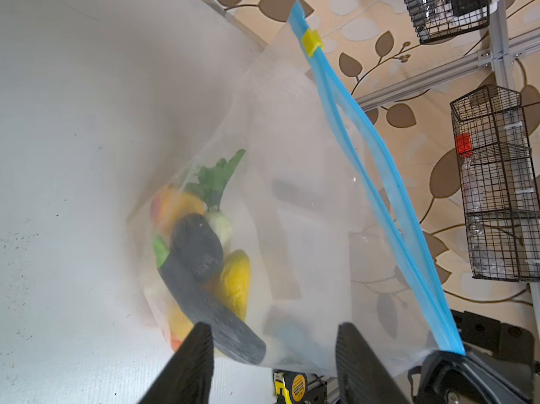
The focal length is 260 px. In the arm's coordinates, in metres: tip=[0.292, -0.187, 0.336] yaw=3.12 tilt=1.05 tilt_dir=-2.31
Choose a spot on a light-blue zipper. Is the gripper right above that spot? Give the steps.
Light-blue zipper: at (446, 337)
Going straight down, the gripper lands at: (59, 286)
Error right in the picture ≈ 0.119 m
Error up in the picture ≈ -0.017 m
Picture right, in the arm's axes = (cos(yaw), sin(yaw)) = (cos(3.12), sin(3.12)) = (-1.000, 0.022)
Picture up, in the arm's axes = (-sin(yaw), cos(yaw)) = (-0.022, -1.000)
Move = error right × picture right + error up × picture up = 0.119 × (-1.000, 0.022) + (-0.017) × (-0.022, -1.000) = (-0.119, 0.020) m
Goal = tip + move = (0.292, -0.187) + (-0.119, 0.020) = (0.173, -0.167) m
Distance to move = √((-0.119)² + 0.020²) = 0.121 m
Lined up (within 0.02 m)? 0.121 ≥ 0.02, so no
